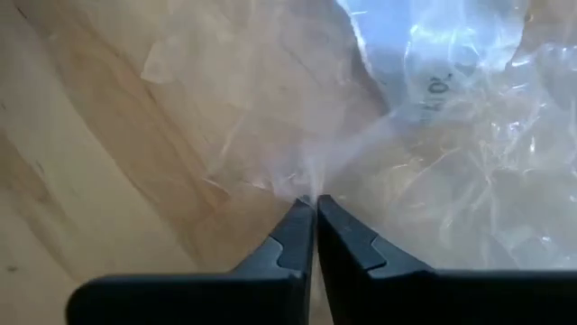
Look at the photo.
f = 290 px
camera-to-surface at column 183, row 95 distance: 10.6 cm
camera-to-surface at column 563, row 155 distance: 10.0 cm
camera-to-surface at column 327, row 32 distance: 10.4 cm
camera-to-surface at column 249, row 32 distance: 10.5 cm
